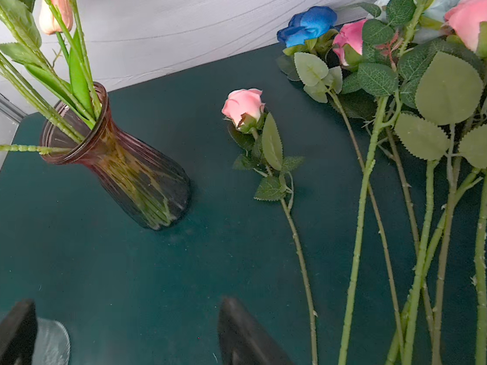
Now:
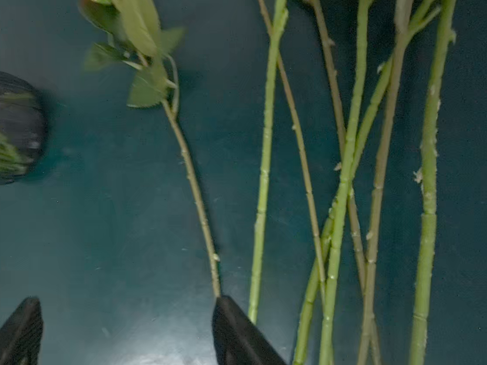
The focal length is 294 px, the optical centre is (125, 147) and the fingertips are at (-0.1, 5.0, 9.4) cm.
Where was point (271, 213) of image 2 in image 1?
[360, 288]
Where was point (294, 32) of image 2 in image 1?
[381, 174]
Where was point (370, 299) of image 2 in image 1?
[437, 354]
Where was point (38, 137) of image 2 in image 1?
[185, 205]
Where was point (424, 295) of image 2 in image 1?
[482, 364]
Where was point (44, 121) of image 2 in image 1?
[189, 195]
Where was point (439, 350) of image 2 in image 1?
out of view
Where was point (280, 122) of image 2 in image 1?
[369, 227]
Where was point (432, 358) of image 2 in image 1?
out of view
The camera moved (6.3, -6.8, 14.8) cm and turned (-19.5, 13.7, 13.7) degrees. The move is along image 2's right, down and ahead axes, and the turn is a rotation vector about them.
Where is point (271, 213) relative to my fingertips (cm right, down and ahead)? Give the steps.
In image 1: (360, 288)
Lens distortion: small
Without the rotation = (360, 288) rotated by (19.5, -13.7, -13.7) degrees = (262, 129)
Parallax in y = 129 - 213 = -84 px
Pixels from centre = 129 - 147 = -18 px
Depth = (focal length × move down - pixels from centre × move ahead) / parallax = (294 × (-6.8) - (-18) × 14.8) / (-84) = (-1999.2 - (-266.4)) / (-84) = -1732.8 / (-84) = 20.6 cm
Right of the camera ≈ 10.1 cm
Down from the camera ≈ 4.3 cm
From the fingertips = (right, down, depth) - fingertips = (10.1, 4.3, 20.6) - (-0.1, 5.0, 9.4) = (10.2, -0.7, 11.2) cm
Between the fingers? no
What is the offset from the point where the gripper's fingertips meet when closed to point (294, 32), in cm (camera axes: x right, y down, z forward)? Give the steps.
In image 1: (381, 174)
Lens distortion: small
Without the rotation = (381, 174) rotated by (19.5, -13.7, -13.7) degrees = (275, 28)
Parallax in x = 275 - 294 = -19 px
Pixels from centre = 275 - 125 = 150 px
Depth = (focal length × move right - pixels from centre × move ahead) / parallax = (294 × 6.3 - 150 × 14.8) / (-19) = (1852.2 - 2220) / (-19) = -367.8 / (-19) = 19.4 cm
Right of the camera ≈ 11.0 cm
Down from the camera ≈ -7.1 cm
From the fingertips = (right, down, depth) - fingertips = (11.0, -7.1, 19.4) - (-0.1, 5.0, 9.4) = (11.1, -12.1, 10.0) cm
Between the fingers? no
